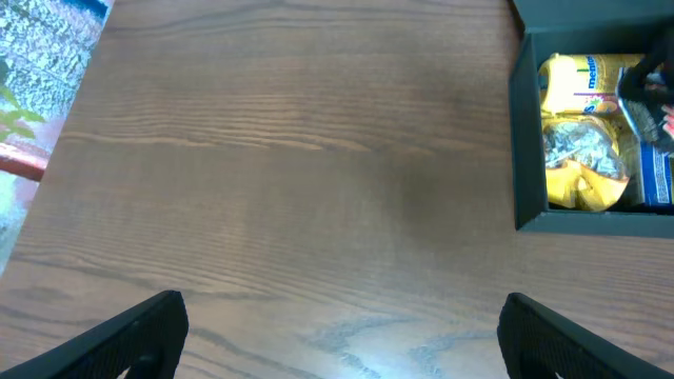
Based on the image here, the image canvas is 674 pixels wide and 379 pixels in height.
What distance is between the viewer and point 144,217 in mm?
461

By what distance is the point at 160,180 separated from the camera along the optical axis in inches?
18.64

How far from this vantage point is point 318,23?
0.494 metres

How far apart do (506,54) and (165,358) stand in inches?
17.94

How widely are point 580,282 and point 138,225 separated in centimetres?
52.1

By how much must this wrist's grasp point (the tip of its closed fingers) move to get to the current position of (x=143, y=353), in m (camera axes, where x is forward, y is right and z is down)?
(-0.018, -0.044, 0.004)

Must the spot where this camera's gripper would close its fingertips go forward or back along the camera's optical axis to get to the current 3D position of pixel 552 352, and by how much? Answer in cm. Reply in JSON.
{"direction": "back", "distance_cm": 2.3}

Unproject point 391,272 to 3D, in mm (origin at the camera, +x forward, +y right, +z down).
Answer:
(365, 55, 88)

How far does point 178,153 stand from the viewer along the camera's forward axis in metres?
0.481

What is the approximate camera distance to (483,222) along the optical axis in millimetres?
358

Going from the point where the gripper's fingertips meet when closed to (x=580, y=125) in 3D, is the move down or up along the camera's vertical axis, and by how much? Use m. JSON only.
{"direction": "up", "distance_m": 0.093}

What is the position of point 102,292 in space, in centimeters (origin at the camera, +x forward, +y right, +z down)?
(44.1, -30.9, 13.4)

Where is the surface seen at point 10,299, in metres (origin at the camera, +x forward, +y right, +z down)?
(0.473, -0.460, 0.153)

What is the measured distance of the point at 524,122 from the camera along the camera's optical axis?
13.08 inches

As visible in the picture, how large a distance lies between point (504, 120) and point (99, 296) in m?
0.548

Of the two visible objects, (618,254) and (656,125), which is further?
(618,254)

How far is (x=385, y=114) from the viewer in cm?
42.3

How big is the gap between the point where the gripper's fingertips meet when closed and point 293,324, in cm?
30.3

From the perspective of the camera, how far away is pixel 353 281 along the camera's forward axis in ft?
1.217

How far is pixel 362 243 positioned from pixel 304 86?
0.750ft

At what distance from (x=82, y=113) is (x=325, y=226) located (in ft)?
1.529

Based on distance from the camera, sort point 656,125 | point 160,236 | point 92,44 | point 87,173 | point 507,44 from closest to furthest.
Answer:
point 656,125 < point 507,44 < point 160,236 < point 87,173 < point 92,44

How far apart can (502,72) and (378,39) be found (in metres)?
0.165

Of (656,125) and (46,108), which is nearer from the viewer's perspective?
(656,125)

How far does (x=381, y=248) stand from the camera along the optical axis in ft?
1.228

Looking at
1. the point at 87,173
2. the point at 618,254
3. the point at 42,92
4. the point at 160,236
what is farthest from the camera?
the point at 42,92

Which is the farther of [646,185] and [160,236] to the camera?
[160,236]
